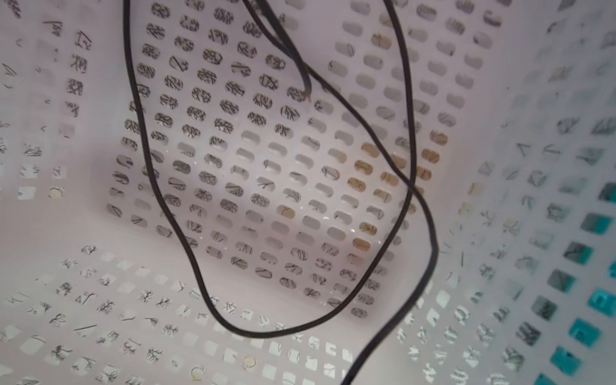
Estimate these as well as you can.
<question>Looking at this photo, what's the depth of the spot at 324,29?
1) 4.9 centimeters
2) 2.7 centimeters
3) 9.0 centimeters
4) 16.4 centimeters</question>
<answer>4)</answer>
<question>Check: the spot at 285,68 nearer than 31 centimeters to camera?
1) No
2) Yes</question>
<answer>2)</answer>
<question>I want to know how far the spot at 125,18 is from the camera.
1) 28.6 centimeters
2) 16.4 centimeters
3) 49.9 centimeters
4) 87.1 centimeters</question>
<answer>2)</answer>
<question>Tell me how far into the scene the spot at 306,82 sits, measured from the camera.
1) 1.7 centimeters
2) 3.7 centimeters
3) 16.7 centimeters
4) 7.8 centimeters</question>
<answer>3)</answer>
